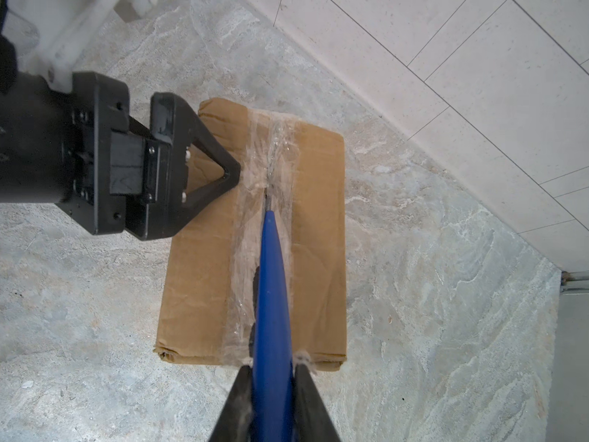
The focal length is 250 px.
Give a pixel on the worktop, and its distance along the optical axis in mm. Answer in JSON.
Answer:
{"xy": [424, 268], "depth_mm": 441}

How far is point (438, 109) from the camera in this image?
48.0cm

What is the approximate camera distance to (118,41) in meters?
0.346

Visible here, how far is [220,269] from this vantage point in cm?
16.2

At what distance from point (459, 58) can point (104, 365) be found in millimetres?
607

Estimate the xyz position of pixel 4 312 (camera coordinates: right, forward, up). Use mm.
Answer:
(-297, 216, -87)

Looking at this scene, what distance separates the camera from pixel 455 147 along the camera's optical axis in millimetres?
516

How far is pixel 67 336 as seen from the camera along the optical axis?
0.231 meters

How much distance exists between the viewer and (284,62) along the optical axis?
0.453 m

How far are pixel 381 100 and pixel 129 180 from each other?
50.6cm

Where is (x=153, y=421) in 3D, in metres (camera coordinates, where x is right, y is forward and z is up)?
(-0.152, 0.239, -0.203)

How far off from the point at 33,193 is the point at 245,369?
12.3 cm

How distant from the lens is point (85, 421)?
0.217 meters

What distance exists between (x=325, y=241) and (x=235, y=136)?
0.104 m

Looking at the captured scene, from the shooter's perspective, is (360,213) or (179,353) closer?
(179,353)

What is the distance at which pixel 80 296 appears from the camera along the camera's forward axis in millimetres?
245

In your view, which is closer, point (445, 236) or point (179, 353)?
point (179, 353)

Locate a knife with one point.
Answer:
(272,287)

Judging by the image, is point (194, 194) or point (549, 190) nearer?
point (194, 194)
